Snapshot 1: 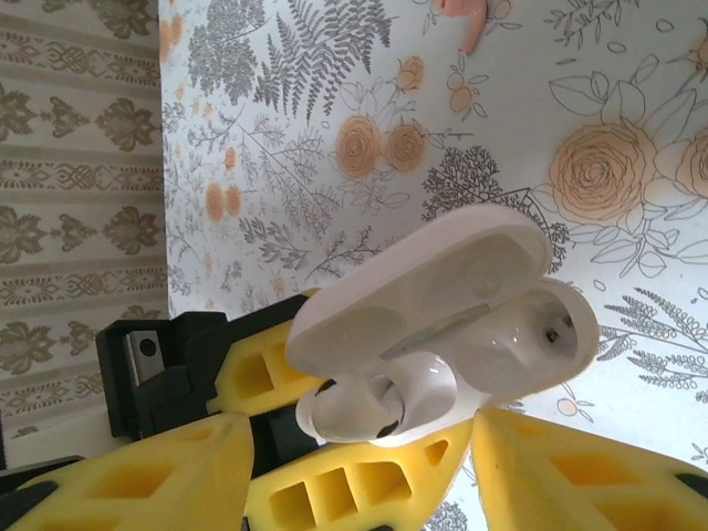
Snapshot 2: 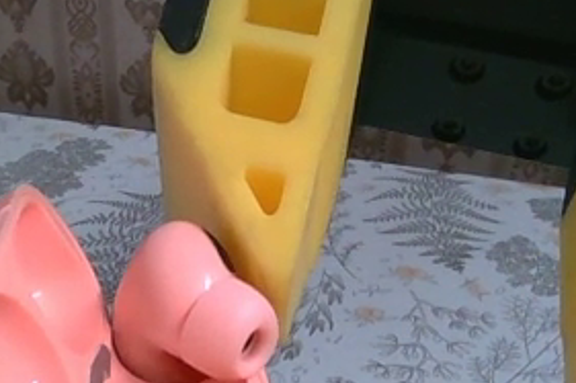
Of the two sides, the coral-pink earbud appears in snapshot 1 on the right.
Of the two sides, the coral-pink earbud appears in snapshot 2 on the left.
